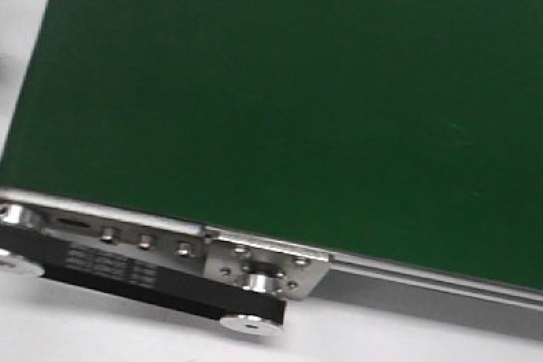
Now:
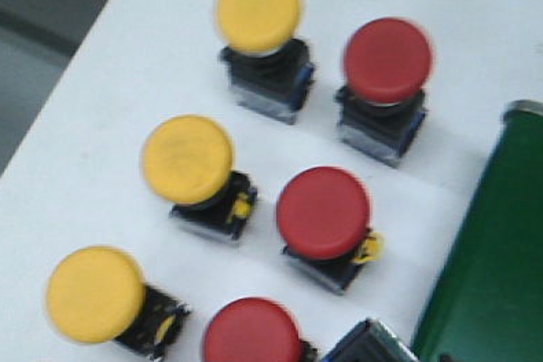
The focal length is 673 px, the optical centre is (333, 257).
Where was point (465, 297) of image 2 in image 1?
[68, 35]
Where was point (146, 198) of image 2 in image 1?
out of view
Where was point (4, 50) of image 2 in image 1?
out of view
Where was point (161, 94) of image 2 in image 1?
out of view
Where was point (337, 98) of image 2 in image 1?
out of view
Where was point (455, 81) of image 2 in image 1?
out of view
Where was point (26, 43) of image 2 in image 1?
out of view
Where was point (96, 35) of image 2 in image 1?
out of view
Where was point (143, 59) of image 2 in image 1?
out of view
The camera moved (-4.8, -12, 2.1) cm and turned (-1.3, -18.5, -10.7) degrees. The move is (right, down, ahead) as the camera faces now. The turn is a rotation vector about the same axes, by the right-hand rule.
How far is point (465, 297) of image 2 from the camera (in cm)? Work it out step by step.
In image 1: (68, 35)
Lens distortion: small
Corrected for the turn = (68, 35) rotated by (1.3, 18.5, 10.7) degrees = (339, 8)
Shift in y = 8 - 297 = -289 px
Pixels from centre = 8 - 257 = -249 px
Depth = (focal length · move down - pixels from centre · move ahead) / shift = (673 · (-12) - (-249) · 2.1) / (-289) = (-8076 - (-522.9)) / (-289) = -7553.1 / (-289) = 26.1 cm
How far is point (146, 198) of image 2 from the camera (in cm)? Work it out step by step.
In image 1: out of view, so can't triangulate
Depth ≈ 35.4 cm
